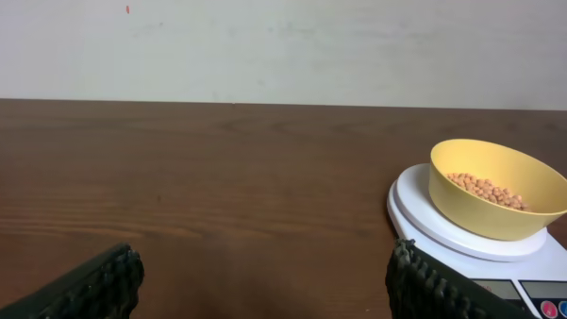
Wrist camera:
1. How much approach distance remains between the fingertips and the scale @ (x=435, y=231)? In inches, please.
6.3
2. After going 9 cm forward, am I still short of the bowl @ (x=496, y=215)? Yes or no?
Yes.
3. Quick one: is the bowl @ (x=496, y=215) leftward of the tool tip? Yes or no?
No.
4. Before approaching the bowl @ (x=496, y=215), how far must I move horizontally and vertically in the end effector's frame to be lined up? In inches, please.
7.6 right, then 3.4 down
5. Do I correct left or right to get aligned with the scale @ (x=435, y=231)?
right
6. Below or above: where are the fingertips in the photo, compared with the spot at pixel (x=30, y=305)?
Above.
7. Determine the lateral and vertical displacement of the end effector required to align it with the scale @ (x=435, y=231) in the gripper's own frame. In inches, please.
6.3 right, then 4.8 down
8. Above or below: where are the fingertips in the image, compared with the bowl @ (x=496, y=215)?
Below.
